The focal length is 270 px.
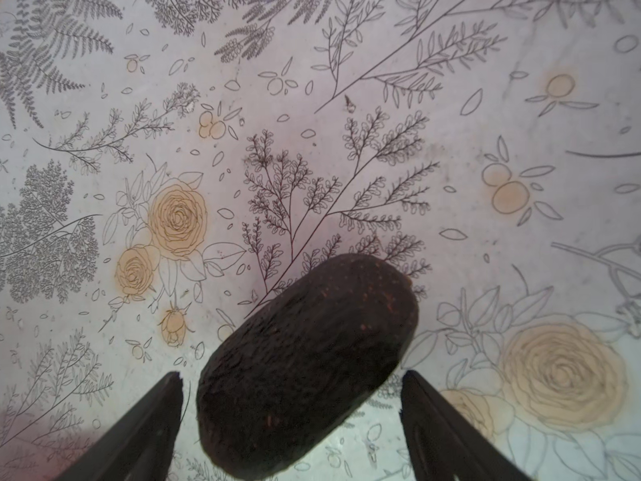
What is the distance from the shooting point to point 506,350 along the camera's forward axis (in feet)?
0.385

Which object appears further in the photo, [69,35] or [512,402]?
[69,35]

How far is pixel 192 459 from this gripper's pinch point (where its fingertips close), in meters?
0.101

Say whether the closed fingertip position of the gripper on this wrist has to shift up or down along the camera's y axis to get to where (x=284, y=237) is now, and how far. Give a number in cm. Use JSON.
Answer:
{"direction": "up", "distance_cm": 4.9}

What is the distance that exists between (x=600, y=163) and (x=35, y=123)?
0.312 meters

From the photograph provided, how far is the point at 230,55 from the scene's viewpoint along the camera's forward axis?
0.138 metres

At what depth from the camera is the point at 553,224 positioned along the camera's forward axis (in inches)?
4.49

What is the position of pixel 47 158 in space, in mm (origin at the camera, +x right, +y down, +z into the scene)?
(-186, -52, 163)

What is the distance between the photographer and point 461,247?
0.393 feet

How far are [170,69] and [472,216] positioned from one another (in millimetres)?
173

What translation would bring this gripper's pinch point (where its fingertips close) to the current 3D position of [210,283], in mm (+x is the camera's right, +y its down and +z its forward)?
(-49, -26, 46)

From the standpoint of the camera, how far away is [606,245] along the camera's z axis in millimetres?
111

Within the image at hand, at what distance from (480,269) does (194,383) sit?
0.495 feet

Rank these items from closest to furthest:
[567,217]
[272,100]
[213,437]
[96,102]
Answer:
1. [213,437]
2. [567,217]
3. [272,100]
4. [96,102]

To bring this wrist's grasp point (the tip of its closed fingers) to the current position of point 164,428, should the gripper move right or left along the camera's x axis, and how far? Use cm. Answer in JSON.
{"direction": "left", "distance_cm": 3.6}

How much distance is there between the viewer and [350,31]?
0.415 feet

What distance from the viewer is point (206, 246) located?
14.2 centimetres

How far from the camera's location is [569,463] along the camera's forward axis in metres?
0.114

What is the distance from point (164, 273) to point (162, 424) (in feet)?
0.291

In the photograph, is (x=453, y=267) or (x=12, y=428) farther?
(x=12, y=428)

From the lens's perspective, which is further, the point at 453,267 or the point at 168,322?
the point at 168,322

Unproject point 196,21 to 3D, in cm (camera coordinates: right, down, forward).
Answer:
(-7.0, -11.6, 14.1)

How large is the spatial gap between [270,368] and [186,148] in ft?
0.394

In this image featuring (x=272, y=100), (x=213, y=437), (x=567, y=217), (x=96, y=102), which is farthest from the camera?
(x=96, y=102)

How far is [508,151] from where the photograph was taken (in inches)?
4.57

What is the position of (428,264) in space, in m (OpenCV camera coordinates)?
(0.046, 0.009, 0.122)

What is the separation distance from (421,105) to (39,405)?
289 mm
